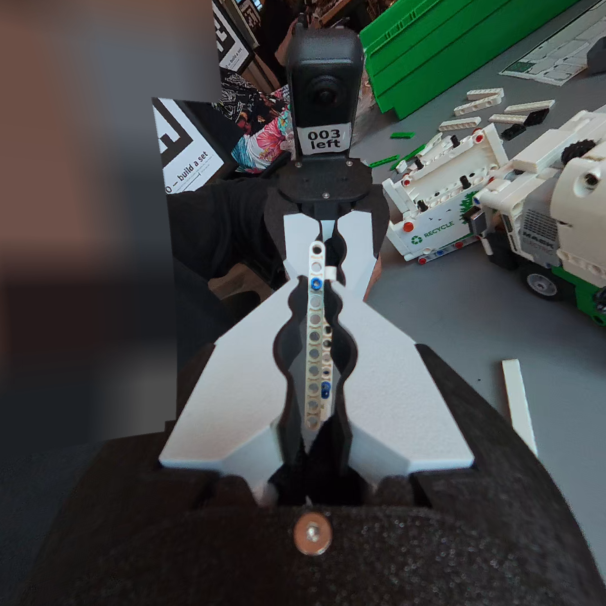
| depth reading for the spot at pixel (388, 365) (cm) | 8.6 |
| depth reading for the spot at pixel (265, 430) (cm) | 6.9 |
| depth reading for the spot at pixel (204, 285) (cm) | 45.1 |
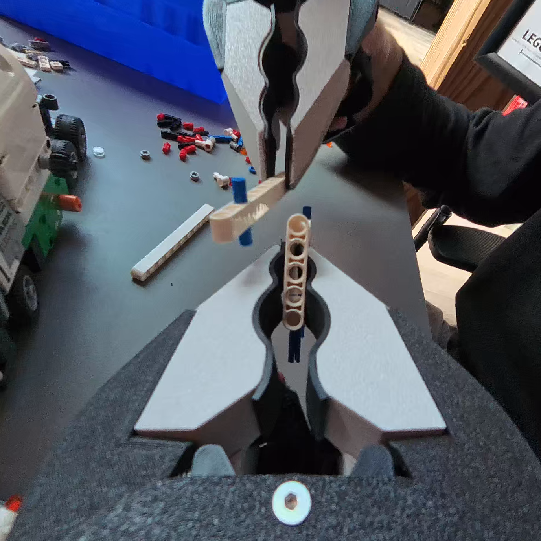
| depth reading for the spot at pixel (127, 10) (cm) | 34.0 |
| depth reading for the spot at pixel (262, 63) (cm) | 16.3 |
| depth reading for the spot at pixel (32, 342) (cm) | 16.7 |
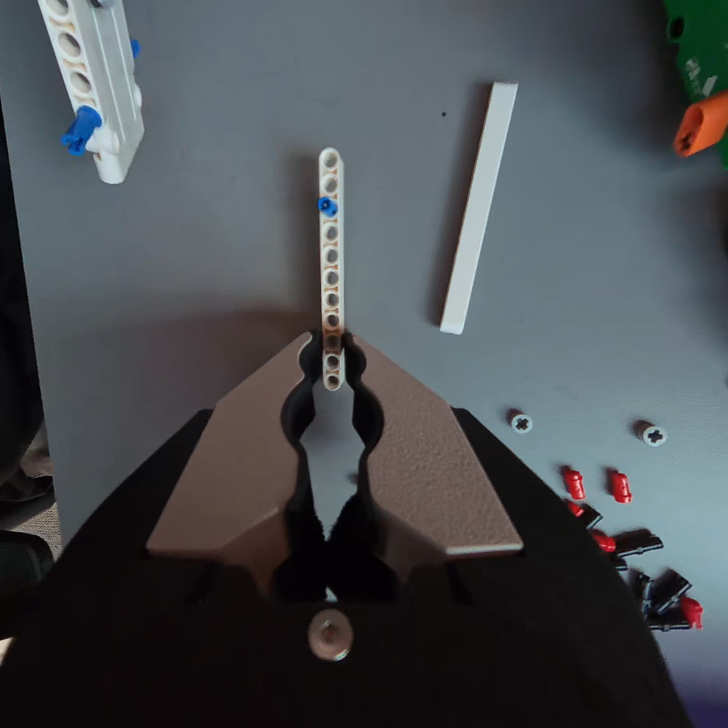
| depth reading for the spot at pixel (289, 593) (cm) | 15.2 |
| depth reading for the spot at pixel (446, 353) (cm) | 15.2 |
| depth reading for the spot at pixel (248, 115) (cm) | 15.3 |
